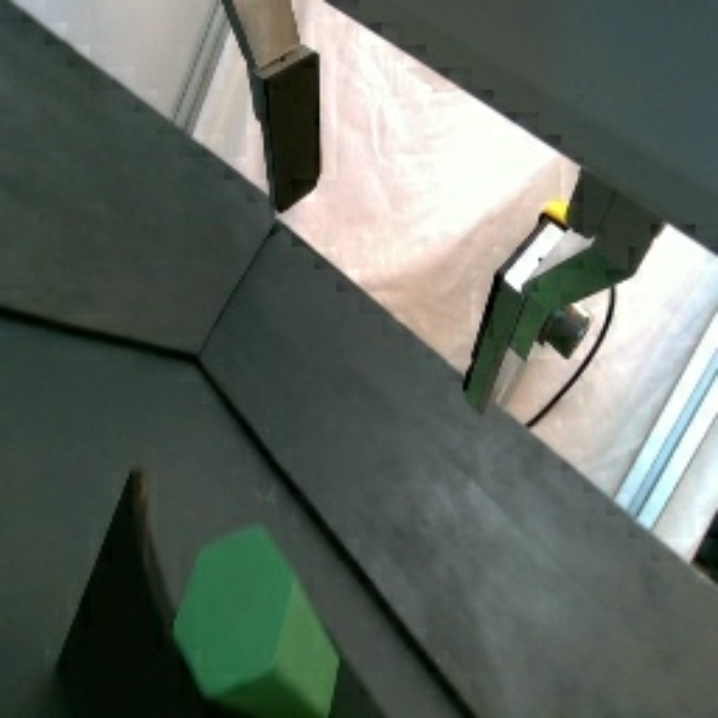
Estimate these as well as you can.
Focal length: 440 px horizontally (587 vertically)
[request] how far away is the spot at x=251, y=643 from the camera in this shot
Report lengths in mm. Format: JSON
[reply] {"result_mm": 136}
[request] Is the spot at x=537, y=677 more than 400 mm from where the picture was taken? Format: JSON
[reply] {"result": false}
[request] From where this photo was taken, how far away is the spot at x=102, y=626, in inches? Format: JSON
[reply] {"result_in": 6.7}
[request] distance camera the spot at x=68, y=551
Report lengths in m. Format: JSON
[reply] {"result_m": 0.225}
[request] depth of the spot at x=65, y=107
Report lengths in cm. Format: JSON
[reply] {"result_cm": 40.0}
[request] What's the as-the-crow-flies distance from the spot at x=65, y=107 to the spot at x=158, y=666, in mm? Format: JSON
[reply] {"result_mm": 407}
